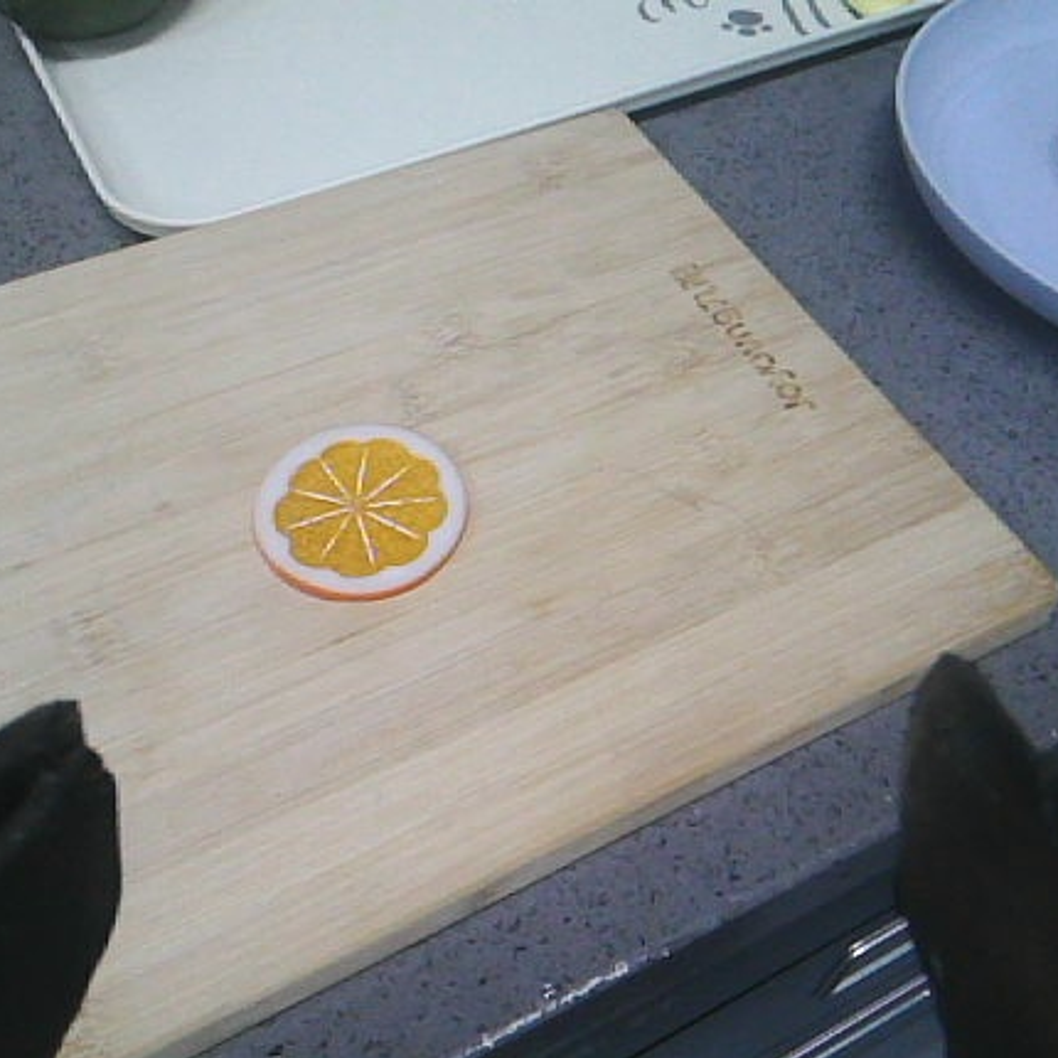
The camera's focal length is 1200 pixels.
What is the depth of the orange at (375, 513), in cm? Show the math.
True size ≈ 5.6 cm
Endpoints: (257, 513), (466, 513)
Apparent size = 466 - 257 = 209 px
Distance from the camera = focal length * true size / apparent size = 1200 * 5.6 / 209 = 32.2 cm
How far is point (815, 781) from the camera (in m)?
0.299
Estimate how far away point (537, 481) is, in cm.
34.1
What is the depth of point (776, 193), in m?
0.434
